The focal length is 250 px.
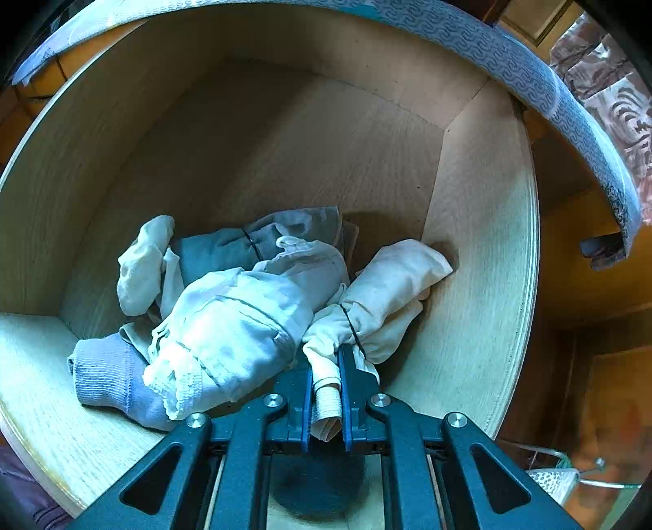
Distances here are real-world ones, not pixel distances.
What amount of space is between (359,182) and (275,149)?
88 millimetres

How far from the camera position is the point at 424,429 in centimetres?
6.3

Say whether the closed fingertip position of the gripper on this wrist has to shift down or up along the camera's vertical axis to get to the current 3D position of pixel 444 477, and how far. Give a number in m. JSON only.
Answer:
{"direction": "down", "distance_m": 0.022}

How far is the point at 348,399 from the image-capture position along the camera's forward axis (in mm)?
77

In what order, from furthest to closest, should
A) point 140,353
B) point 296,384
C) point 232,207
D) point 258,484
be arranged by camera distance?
1. point 232,207
2. point 140,353
3. point 296,384
4. point 258,484

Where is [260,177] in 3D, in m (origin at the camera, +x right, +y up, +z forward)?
(-0.057, 0.092, 0.208)

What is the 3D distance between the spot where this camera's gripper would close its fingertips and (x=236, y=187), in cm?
15.9

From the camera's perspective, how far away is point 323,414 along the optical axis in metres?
0.08

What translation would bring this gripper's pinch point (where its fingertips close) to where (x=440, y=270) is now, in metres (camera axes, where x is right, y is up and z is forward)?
(0.076, 0.043, 0.023)

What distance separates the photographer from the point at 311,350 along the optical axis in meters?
0.11

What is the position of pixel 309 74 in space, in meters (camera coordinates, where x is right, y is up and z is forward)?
(-0.018, 0.270, 0.248)

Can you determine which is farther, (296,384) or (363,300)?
(363,300)

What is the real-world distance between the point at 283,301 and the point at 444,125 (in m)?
0.32

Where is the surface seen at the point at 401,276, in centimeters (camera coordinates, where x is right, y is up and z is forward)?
(4.6, 0.2, 14.2)

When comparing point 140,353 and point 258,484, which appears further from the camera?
point 140,353

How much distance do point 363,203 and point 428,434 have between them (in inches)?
7.78

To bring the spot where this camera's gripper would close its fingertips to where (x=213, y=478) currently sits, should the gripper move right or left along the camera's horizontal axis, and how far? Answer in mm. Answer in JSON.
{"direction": "left", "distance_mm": 33}

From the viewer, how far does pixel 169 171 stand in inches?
7.53

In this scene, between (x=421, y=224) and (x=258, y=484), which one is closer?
(x=258, y=484)

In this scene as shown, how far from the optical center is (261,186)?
8.15 inches

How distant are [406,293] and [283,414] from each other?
10.1 cm

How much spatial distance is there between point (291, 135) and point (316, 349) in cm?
21.6

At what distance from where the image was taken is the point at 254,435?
0.187 feet

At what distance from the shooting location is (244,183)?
20.4cm

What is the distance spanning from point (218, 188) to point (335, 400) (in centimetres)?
19.5

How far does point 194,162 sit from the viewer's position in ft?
0.65

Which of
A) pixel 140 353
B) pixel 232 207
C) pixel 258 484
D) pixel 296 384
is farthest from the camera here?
pixel 232 207
